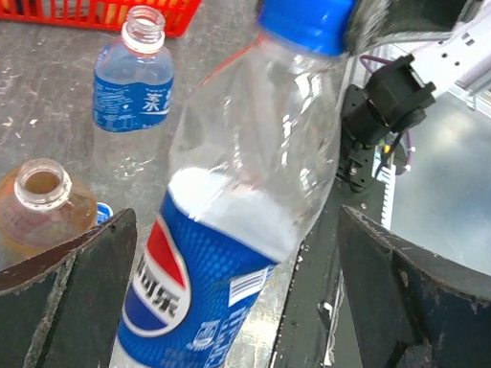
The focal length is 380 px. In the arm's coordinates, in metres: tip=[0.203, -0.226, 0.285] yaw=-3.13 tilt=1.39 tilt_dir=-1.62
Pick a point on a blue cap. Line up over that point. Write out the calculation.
Blue cap: at (306, 11)
Where the gripper would land: (236, 219)
Gap right in the picture ≈ -0.003 m
Gap up in the picture ≈ 0.037 m
Picture right, in the arm's axes = (cos(yaw), sin(yaw)) = (cos(-3.13), sin(-3.13)) = (-1.000, -0.012)
Picture up, in the arm's axes = (-sin(yaw), cos(yaw)) = (0.012, -1.000)
Move = gap right × picture right + gap up × picture up = -0.003 × (-1.000, -0.012) + 0.037 × (0.012, -1.000) = (0.003, -0.037) m
Target = tip + move = (0.203, -0.226) + (0.003, -0.037) = (0.206, -0.263) m
Length of the move = √(0.003² + (-0.037)²) = 0.037 m
Lined up to begin with (within 0.02 m)? 0.037 ≥ 0.02, so no
